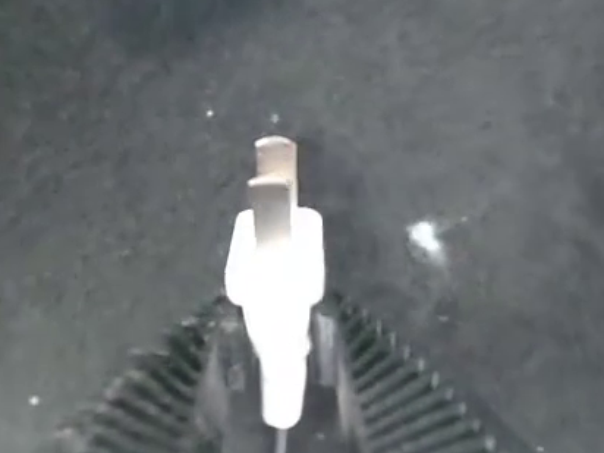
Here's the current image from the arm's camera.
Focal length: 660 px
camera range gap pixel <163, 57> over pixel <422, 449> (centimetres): 2.2
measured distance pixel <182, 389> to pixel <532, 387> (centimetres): 7.3
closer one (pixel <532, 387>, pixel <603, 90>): pixel <603, 90>
